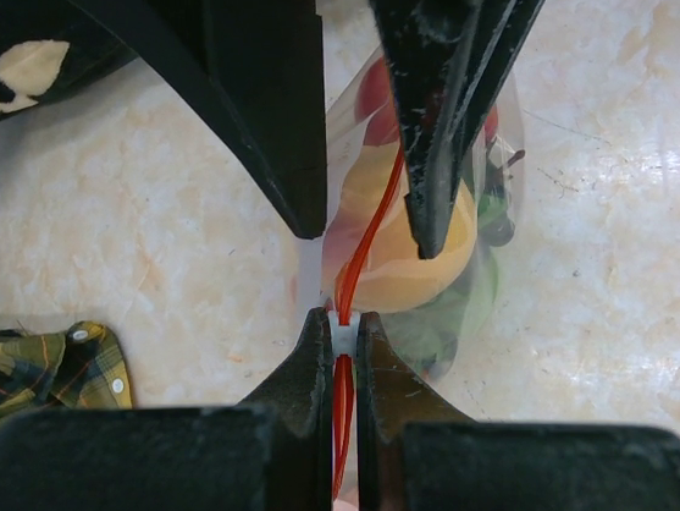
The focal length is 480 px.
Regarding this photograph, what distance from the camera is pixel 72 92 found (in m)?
0.51

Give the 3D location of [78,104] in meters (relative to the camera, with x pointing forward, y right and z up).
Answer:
(0.508, -0.277, 0.160)

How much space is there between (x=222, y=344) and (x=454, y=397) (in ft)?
0.64

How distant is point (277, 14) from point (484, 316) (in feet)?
0.89

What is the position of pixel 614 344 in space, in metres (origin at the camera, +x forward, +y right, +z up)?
(0.311, 0.183, -0.059)

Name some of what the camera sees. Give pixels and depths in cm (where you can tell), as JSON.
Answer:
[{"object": "red zipper", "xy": [365, 245]}, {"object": "white slider", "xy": [341, 336], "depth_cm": 12.7}, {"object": "orange ball", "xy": [420, 263]}]

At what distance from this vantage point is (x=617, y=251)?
0.32 metres

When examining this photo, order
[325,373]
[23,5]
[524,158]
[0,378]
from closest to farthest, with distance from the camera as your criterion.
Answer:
1. [325,373]
2. [524,158]
3. [23,5]
4. [0,378]

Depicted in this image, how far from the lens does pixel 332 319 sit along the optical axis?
0.14 metres

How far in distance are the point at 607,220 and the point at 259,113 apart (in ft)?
0.95

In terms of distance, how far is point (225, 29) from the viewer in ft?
0.34

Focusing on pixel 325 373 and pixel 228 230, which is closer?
pixel 325 373

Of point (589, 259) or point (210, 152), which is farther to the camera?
point (210, 152)

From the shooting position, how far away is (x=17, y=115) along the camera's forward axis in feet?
1.75

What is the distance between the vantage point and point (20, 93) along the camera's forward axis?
0.44m

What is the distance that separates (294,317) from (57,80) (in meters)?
0.31

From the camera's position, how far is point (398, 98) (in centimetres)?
9.3

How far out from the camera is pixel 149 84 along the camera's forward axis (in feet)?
1.57
